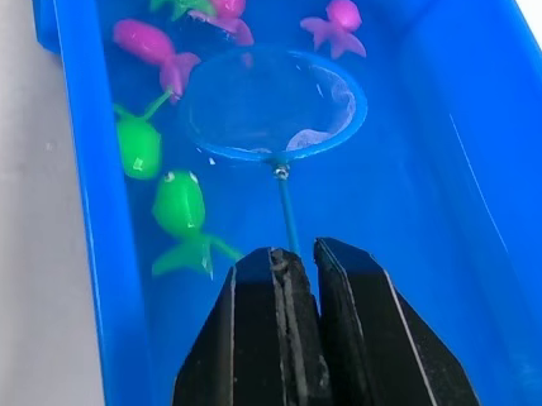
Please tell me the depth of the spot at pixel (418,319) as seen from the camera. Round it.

Somewhere near 7 cm.

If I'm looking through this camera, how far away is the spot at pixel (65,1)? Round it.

It's roughly 14 cm from the lens.

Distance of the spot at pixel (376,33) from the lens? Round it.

Estimated at 27 cm.

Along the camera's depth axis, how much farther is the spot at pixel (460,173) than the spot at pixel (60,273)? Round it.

By about 7 cm.

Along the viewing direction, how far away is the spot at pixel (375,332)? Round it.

Its depth is about 6 cm.

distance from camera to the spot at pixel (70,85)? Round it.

Roughly 13 cm.

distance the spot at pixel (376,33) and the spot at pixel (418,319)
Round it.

About 23 cm apart.

